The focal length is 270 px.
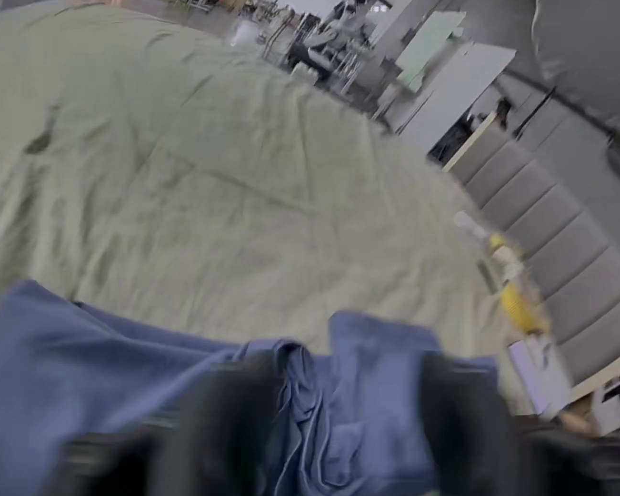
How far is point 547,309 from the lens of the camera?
0.64 m

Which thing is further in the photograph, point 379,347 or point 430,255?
point 430,255

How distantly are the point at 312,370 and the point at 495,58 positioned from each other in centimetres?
334.5

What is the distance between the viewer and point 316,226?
1.093 ft

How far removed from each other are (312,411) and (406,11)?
6.43m

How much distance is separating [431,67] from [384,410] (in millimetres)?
4439

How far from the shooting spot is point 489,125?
3.287 feet

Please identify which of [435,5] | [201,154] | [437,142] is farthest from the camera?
[435,5]

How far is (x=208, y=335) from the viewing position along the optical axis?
0.18 meters

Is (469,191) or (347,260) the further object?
(469,191)

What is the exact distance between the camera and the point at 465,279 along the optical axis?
48.3 cm

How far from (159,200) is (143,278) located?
84mm

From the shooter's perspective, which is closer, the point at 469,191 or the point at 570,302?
the point at 570,302

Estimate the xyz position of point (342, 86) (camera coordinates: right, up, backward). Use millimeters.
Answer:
(453, 2608, -3848)

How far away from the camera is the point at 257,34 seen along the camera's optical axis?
4154 mm

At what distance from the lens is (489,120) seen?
3.285 feet

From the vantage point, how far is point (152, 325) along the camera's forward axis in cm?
16.1

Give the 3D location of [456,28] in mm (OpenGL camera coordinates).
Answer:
(2016, 3209, -2646)

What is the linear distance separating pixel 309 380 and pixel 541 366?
60.4cm

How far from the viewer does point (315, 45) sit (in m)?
3.17

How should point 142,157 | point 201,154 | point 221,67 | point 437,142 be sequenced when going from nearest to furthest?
point 142,157 < point 201,154 < point 221,67 < point 437,142

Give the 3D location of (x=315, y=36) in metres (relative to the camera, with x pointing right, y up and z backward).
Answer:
(-0.018, 2.967, -3.069)

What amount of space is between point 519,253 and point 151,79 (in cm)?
98.5
